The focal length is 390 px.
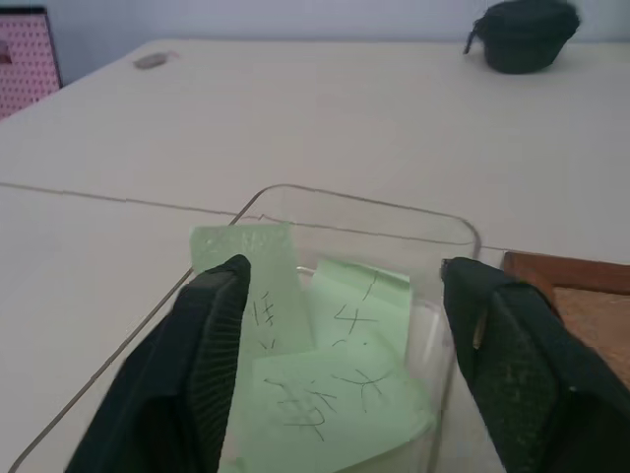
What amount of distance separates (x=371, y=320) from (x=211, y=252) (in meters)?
0.082

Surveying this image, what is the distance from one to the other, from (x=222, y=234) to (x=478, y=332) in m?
0.116

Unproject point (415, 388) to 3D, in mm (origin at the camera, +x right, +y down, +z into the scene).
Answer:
(42, 61, 160)

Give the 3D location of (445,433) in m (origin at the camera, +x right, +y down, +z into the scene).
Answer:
(0.049, 0.072, 0.145)

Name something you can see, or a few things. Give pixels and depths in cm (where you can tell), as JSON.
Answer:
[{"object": "green note", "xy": [279, 286], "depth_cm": 17.4}, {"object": "clear box", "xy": [363, 204]}]

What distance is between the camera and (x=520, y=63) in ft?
1.299

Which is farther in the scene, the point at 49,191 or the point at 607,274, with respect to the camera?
the point at 49,191

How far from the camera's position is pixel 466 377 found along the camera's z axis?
85 mm

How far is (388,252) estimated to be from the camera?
227mm

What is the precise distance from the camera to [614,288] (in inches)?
6.97

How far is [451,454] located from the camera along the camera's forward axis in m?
0.139

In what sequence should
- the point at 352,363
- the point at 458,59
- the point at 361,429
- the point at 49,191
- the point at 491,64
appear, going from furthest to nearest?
the point at 458,59 → the point at 491,64 → the point at 49,191 → the point at 352,363 → the point at 361,429

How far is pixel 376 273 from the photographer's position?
0.201 meters

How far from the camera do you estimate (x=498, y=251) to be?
0.713 ft

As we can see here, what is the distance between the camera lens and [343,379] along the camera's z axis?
0.165 m

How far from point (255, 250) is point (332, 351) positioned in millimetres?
57

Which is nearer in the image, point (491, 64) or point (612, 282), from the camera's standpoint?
point (612, 282)

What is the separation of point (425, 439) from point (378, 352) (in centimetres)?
4.1
